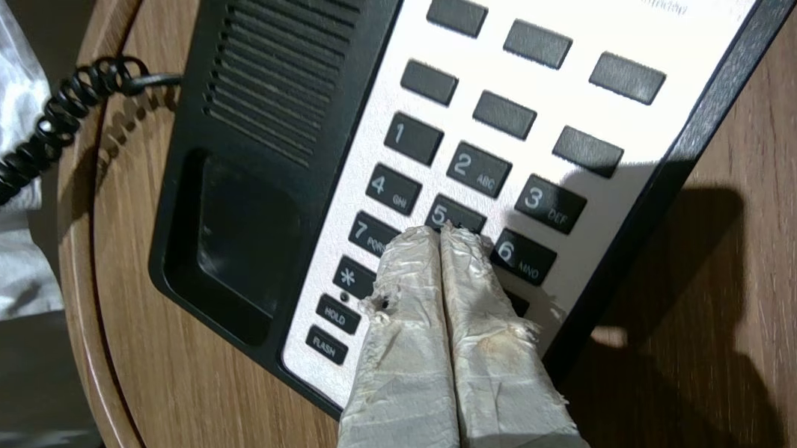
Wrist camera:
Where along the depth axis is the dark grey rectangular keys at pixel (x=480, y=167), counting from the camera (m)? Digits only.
0.119
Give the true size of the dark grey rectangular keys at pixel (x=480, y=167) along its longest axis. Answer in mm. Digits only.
14
